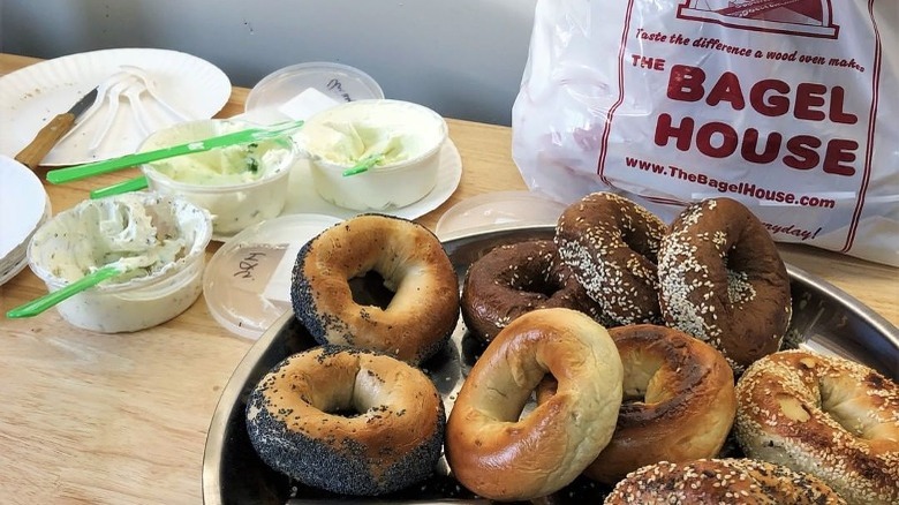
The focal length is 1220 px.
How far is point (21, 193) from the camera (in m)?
0.920
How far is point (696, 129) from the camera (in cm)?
86.0
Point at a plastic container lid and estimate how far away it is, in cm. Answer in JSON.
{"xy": [315, 80], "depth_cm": 109.0}
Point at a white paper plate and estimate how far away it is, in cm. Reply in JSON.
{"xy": [415, 210], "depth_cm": 94.1}
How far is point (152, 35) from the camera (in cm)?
118.3
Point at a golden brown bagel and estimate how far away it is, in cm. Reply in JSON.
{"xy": [339, 438], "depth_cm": 67.9}
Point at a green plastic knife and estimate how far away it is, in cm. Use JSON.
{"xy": [172, 151], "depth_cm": 91.3}
